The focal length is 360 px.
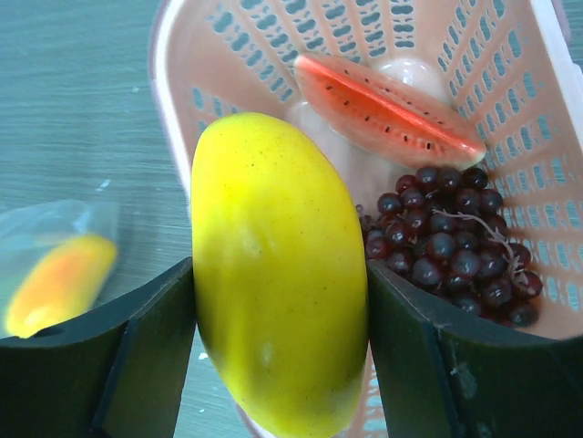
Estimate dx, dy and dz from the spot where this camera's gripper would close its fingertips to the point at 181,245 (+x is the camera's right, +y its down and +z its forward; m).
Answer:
(-0.117, 0.008, 0.259)

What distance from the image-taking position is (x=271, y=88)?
311 mm

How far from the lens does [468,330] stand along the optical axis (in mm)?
74

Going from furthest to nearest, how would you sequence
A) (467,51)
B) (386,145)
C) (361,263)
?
(386,145)
(467,51)
(361,263)

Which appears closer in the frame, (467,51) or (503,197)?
(467,51)

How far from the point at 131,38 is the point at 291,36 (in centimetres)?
26.3

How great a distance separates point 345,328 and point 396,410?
0.028m

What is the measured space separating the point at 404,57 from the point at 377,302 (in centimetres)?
26.7

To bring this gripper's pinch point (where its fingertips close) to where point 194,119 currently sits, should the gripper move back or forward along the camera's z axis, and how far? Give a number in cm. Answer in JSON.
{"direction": "forward", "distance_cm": 7.7}

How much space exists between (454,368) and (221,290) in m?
0.065

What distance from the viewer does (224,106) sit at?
0.261 metres

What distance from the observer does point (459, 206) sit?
25.1 cm

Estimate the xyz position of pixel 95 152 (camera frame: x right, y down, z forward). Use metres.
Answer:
(-0.241, -0.088, 0.447)

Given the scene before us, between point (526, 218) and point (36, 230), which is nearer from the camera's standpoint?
point (526, 218)

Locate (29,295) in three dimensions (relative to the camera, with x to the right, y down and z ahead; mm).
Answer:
(-251, 70, 346)

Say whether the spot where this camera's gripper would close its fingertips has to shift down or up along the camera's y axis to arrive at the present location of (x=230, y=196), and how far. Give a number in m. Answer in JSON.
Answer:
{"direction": "up", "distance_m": 0.026}

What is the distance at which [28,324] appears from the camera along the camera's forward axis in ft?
1.096

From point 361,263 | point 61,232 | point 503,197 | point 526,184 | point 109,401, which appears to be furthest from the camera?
point 61,232

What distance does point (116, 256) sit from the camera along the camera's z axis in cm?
43.2

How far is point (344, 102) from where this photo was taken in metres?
0.277

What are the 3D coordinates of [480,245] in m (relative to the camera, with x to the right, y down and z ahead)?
(0.124, 0.014, 0.228)

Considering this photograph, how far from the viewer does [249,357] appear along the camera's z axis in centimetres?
10.7

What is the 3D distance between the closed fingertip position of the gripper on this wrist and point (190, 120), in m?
0.123

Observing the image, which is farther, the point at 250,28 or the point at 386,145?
the point at 386,145

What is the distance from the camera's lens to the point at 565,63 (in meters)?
0.147

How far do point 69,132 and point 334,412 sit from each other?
489 millimetres

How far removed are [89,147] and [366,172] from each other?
34.7cm
